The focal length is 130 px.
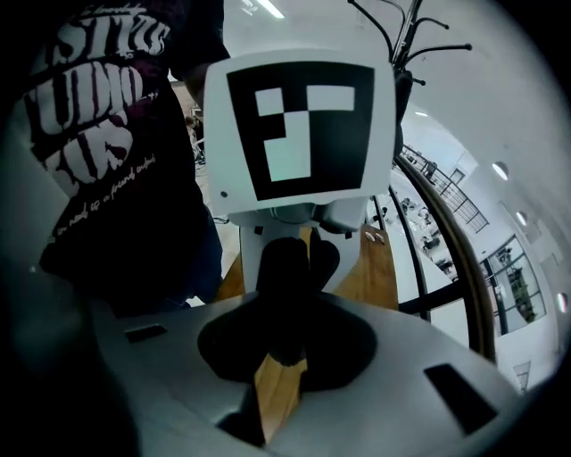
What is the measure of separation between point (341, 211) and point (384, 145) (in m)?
0.046

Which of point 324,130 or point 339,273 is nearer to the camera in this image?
point 324,130

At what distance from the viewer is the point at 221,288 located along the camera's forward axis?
13.18 inches

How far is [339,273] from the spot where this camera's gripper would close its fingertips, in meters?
0.065

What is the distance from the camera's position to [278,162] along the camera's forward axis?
61mm

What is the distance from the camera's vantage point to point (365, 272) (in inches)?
17.17

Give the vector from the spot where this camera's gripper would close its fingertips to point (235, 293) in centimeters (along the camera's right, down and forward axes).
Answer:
(-14.1, 14.1, 22.8)

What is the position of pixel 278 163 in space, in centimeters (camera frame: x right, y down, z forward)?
(-0.5, -2.9, 6.1)

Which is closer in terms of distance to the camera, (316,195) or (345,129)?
(345,129)

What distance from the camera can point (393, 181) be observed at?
11.084 ft

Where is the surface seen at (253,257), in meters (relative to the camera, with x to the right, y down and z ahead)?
(-0.033, 0.032, 0.122)

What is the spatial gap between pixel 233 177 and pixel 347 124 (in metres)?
0.060

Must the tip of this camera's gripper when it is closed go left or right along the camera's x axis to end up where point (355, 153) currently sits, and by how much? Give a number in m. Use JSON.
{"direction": "right", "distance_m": 0.040}

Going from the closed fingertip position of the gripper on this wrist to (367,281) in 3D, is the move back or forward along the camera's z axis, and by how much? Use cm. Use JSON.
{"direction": "forward", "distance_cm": 30.9}

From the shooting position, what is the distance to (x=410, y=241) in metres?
0.523

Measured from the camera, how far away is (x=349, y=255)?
4.90 inches

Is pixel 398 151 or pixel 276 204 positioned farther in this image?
pixel 398 151

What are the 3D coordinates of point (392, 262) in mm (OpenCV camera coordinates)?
(446, 171, 487)

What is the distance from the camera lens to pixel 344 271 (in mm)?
131

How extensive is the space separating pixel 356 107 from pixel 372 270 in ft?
1.793

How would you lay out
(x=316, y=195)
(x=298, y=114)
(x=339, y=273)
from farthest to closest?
(x=339, y=273) → (x=316, y=195) → (x=298, y=114)

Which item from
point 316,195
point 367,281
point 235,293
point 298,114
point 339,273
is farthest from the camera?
point 367,281

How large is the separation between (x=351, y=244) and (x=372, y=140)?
93mm

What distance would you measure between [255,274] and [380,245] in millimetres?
607

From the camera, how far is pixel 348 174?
0.066m

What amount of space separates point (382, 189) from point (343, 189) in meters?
0.025

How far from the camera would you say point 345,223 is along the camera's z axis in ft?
0.279
